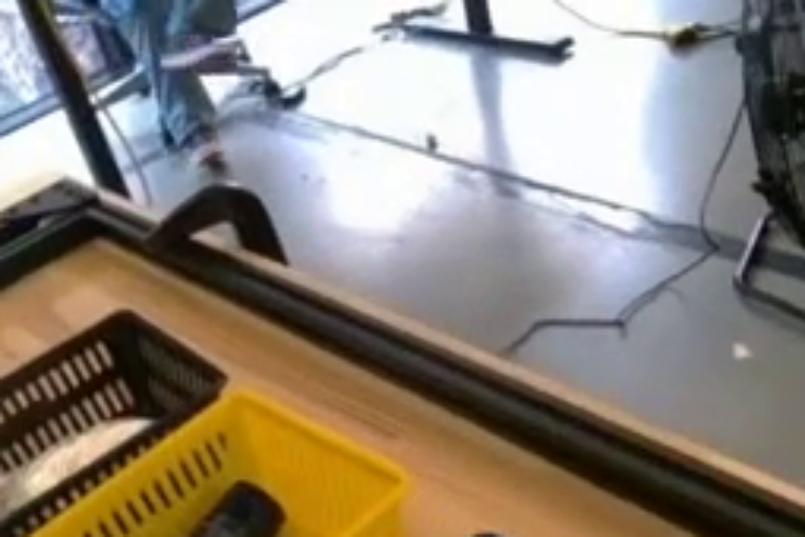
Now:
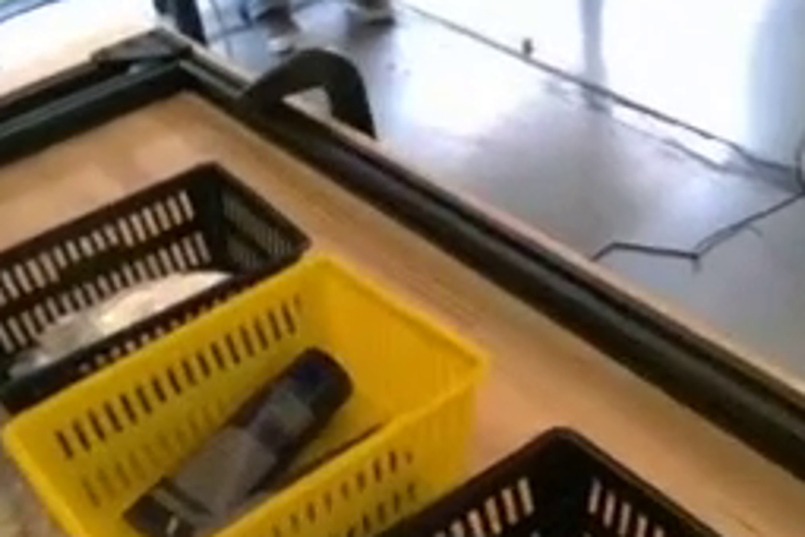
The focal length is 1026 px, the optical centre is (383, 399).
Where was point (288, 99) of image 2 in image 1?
[196, 236]
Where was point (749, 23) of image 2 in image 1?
[638, 96]
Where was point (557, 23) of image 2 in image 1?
[458, 117]
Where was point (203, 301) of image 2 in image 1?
[128, 450]
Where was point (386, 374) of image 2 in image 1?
[314, 498]
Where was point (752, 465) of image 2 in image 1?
out of view
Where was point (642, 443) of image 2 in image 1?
[570, 533]
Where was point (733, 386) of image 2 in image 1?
[648, 467]
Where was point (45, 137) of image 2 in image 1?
out of view
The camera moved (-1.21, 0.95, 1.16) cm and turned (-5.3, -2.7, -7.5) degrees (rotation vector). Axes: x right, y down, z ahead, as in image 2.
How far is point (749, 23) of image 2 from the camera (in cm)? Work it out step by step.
In image 1: (638, 96)
Lens distortion: small
With the camera's turn undone = (638, 96) rotated by (5.3, 2.7, 7.5) degrees = (744, 26)
Parallax in x = 744 − 749 = -5 px, too small to triangulate
Depth ≈ 261.1 cm
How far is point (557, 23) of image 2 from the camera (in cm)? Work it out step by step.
In image 1: (458, 117)
Lens distortion: small
With the camera's turn undone = (458, 117) rotated by (5.3, 2.7, 7.5) degrees = (554, 26)
Parallax in x = 554 − 557 = -3 px, too small to triangulate
Depth ≈ 281.9 cm
